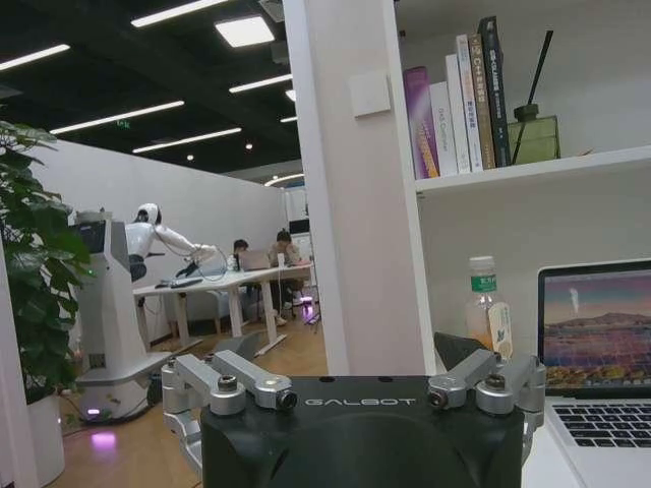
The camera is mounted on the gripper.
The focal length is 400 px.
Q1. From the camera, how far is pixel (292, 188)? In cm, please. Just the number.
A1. 656

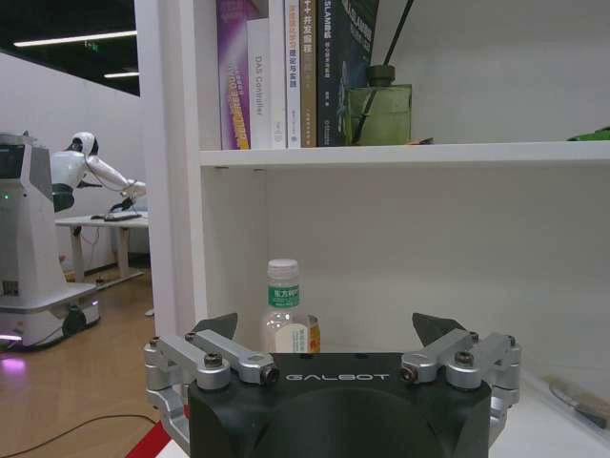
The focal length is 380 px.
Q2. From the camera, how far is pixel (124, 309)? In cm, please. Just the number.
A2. 310

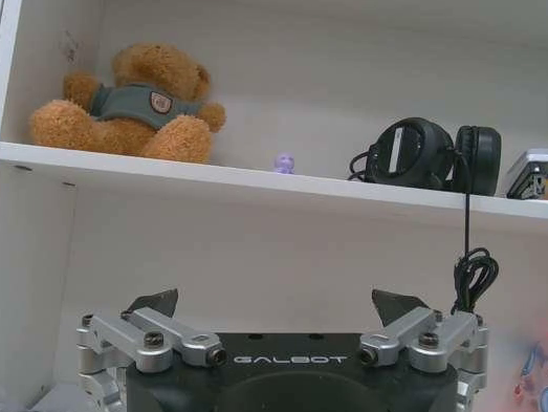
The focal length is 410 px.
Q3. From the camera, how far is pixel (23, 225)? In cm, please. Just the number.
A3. 48

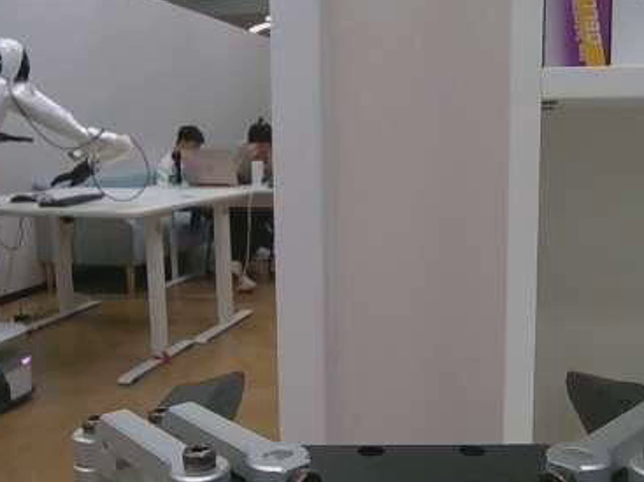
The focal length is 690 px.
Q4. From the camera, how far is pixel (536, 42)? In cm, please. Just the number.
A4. 39

